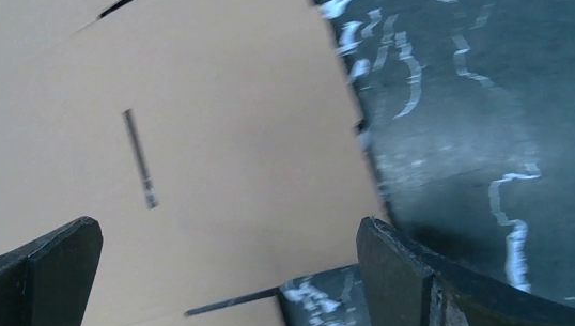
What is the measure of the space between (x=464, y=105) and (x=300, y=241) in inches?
3.86

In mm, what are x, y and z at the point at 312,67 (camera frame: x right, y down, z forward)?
(12, -48, 235)

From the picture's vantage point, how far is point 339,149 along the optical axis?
0.23 metres

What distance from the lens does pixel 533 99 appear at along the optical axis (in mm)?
204

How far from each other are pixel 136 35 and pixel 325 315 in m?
0.19

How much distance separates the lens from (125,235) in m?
0.27

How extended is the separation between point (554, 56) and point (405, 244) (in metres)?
0.13

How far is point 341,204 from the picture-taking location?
8.91 inches

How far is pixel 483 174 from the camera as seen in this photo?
0.681 ft

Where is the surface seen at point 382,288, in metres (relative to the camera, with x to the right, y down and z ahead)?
(0.025, 0.033, 0.125)

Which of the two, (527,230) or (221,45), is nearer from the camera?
(527,230)

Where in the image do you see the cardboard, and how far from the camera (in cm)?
(117, 125), 27.2 cm

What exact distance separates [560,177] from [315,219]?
10.5cm

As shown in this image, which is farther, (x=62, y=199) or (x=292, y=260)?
(x=62, y=199)

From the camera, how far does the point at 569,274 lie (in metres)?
0.20

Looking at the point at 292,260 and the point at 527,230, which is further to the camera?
the point at 292,260

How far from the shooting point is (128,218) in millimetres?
265

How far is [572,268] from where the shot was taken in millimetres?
195
